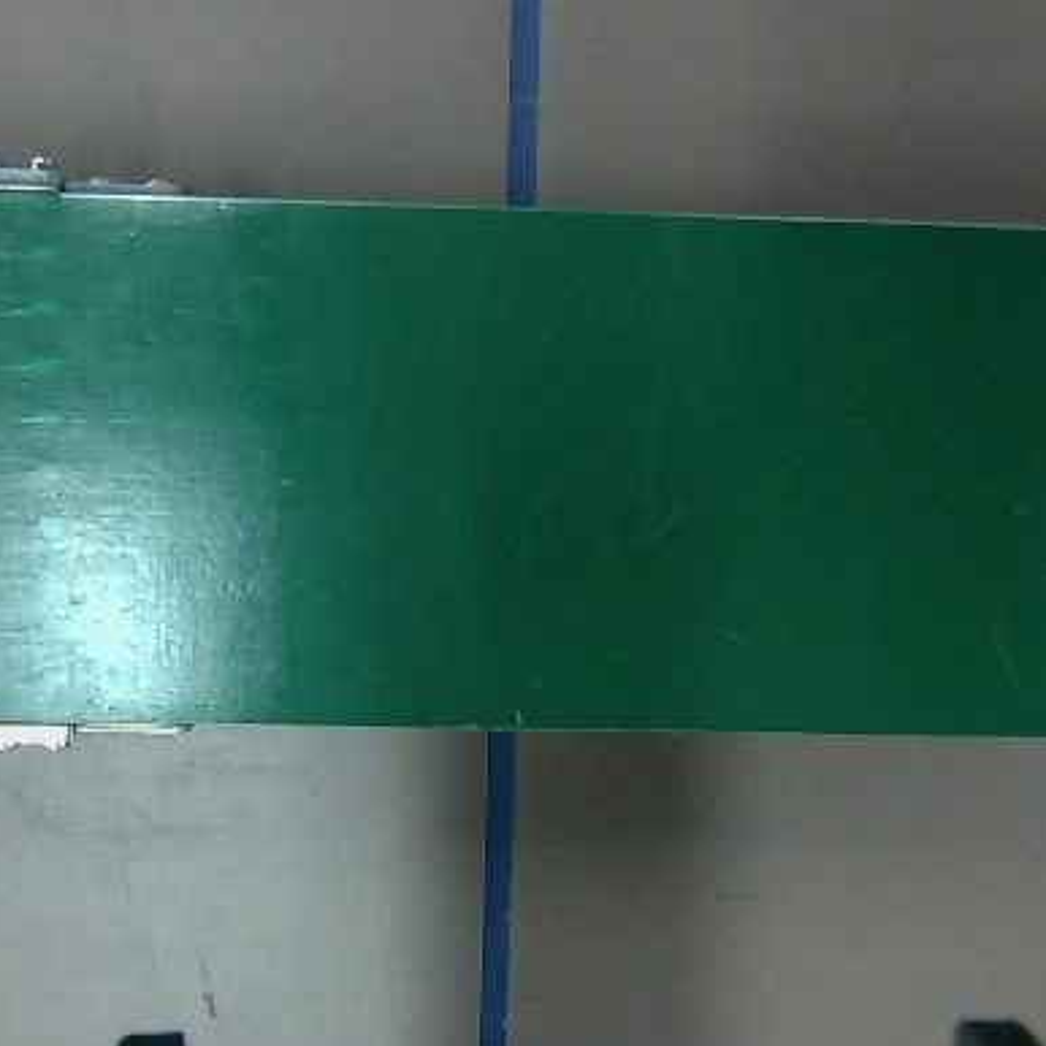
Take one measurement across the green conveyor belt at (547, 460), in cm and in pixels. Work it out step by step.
Real size: about 14.9 cm
Endpoints: (544, 725), (550, 213)
Apparent size = sqrt((550 - 544)^2 + (725 - 213)^2) = 512 px
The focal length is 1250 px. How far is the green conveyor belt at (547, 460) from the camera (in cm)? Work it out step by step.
Distance = focal length * real size / apparent size = 1250 * 14.9 / 512 = 36.4 cm
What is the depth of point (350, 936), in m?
0.454
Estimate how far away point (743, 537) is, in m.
0.372
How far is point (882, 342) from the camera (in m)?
0.367
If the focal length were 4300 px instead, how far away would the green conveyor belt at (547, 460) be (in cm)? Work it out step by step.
Distance = focal length * real size / apparent size = 4300 * 14.9 / 512 = 125.1 cm
